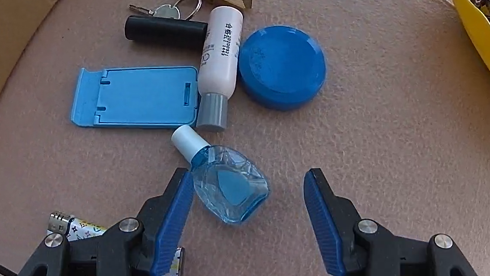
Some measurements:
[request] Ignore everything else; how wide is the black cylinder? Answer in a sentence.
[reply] In reality, the black cylinder is 1.7 centimetres wide.
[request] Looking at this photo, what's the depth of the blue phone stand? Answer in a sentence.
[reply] Along the camera's viewing axis, the blue phone stand is 14.3 centimetres out.
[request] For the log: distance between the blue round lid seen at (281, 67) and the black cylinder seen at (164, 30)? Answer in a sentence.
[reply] The distance from the blue round lid to the black cylinder is 7.1 centimetres.
